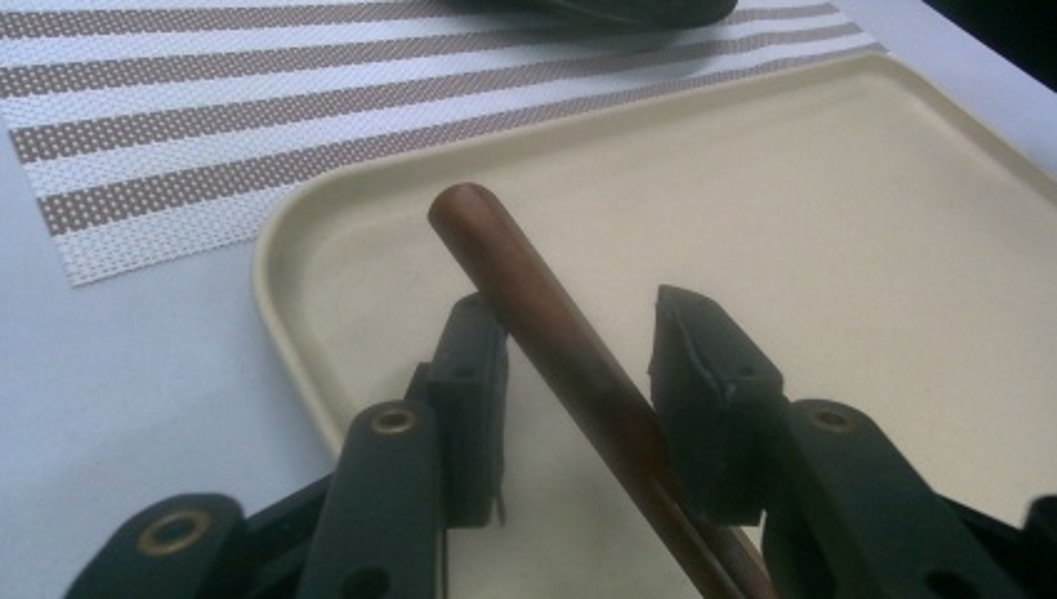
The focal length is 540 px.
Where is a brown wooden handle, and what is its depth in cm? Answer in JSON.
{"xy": [537, 313], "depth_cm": 8.5}
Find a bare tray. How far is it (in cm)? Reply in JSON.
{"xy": [806, 193], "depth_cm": 22.3}
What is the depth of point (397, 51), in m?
0.192
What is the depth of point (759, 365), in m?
0.075
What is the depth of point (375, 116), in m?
0.170
